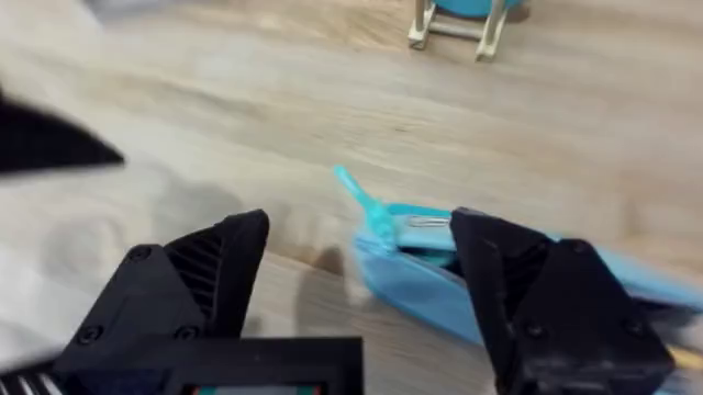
Let me know the depth of pixel (x=145, y=153).
[1] 41.3 cm
[2] 9.1 cm
[3] 15.1 cm
[4] 24.9 cm
Answer: 1
Would pixel (x=255, y=18) be more than 100 cm from the camera in this shot?
[1] Yes
[2] No
Answer: 2
Distance from camera: which is greater, pixel (x=444, y=300) or pixel (x=149, y=184)?
[1] pixel (x=444, y=300)
[2] pixel (x=149, y=184)
Answer: 2
Check whether the distance from the camera to pixel (x=449, y=126) exceeds 80 cm.
[1] Yes
[2] No
Answer: 2
